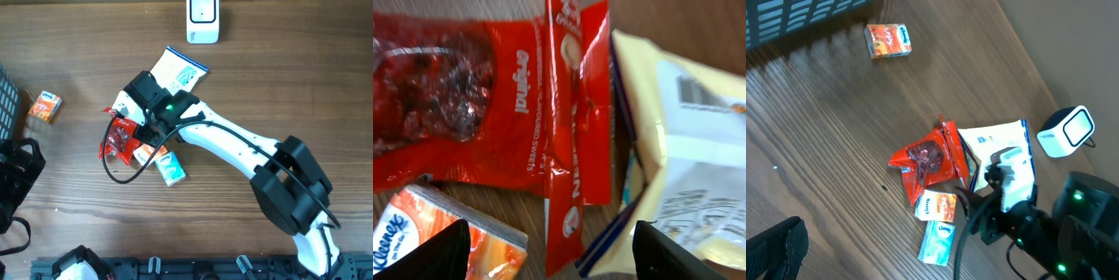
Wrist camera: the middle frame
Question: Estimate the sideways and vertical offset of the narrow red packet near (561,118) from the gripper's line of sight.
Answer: 0.5 cm right / 3.0 cm up

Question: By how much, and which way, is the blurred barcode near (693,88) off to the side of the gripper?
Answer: 7.1 cm right

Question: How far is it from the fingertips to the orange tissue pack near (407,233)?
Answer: About 7.8 cm

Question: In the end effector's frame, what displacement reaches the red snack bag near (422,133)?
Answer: 6.1 cm left / 2.4 cm up / 3.7 cm forward

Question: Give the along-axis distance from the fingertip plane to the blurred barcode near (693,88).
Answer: About 5.3 cm

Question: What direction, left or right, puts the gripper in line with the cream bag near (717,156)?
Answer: Right

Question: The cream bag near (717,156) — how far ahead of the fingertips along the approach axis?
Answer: About 3.7 cm

